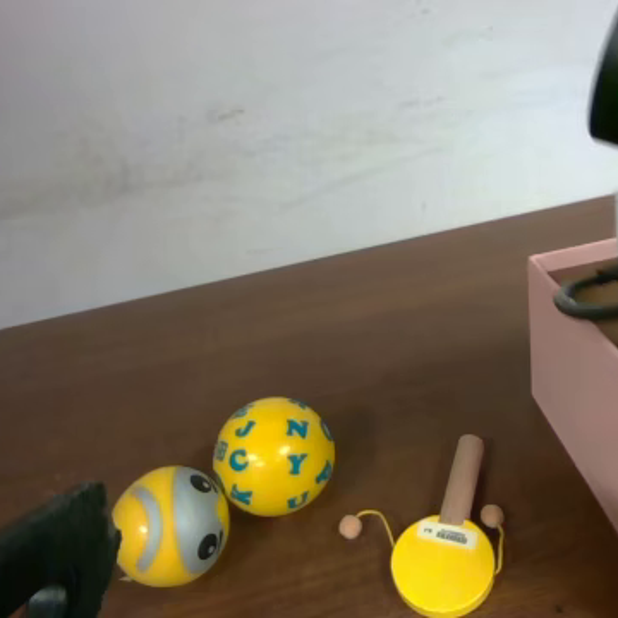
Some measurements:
The side-to-side move that centers the gripper on the ball at pixel (273, 447) is 6 centimeters left.
Relative to my fingers, the wooden handle is on my right.
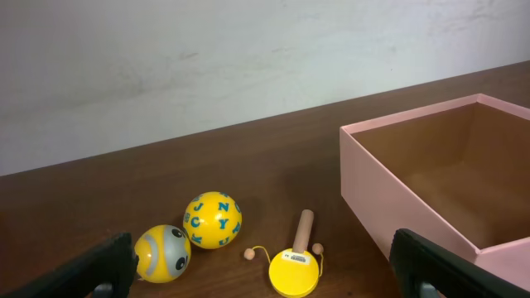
The side-to-side move that centers the gripper on the wooden handle is 5 centimeters right.
Relative to my fingers, the ball at pixel (212, 215) is on my left.
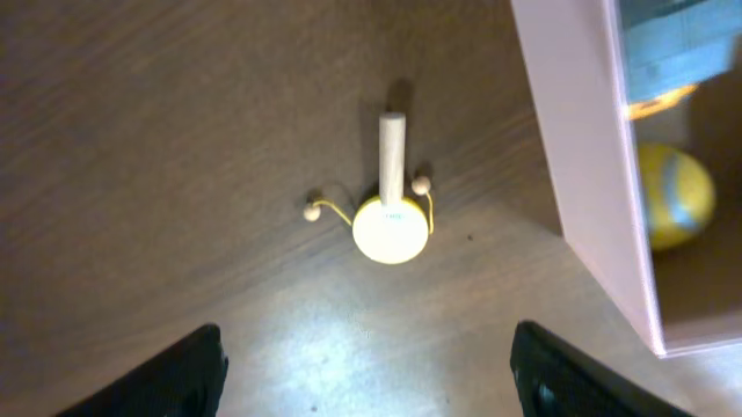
The side-to-side move that centers the gripper on the ball at pixel (678, 197) is 15 centimeters right.
Relative to my fingers, the white cylinder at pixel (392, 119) is on my right.
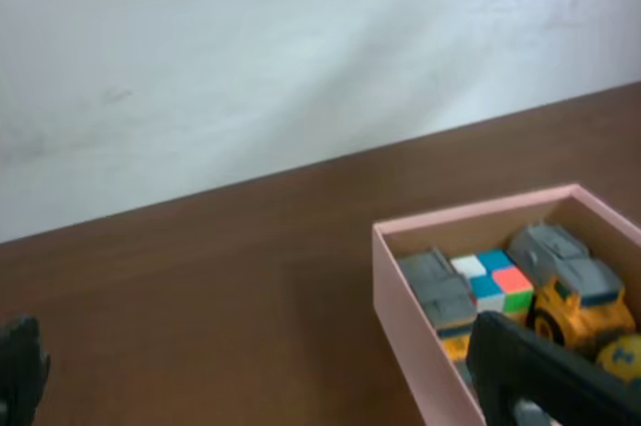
The side-to-side move that centers the gripper on the truck at pixel (579, 314) is 25 centimeters right.
